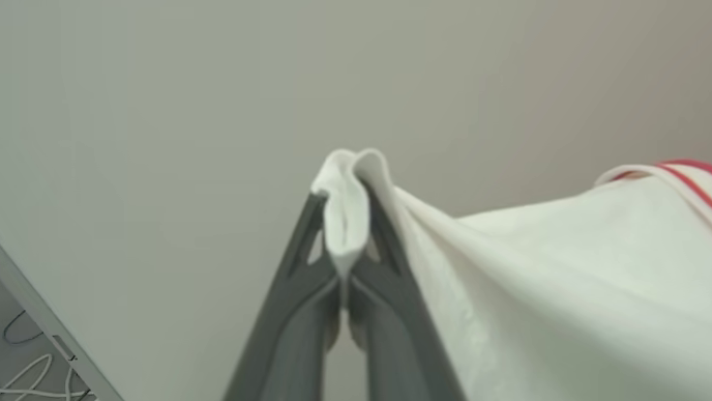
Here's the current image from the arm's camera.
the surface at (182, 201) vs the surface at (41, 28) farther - the surface at (182, 201)
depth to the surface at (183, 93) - 11.3 inches
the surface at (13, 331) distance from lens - 50.8 inches
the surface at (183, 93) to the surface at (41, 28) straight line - 3.4 inches
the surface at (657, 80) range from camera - 10.5 inches
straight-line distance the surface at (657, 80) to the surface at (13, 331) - 60.3 inches
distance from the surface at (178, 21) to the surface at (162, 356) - 11.6 inches
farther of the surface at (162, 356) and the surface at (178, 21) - the surface at (162, 356)
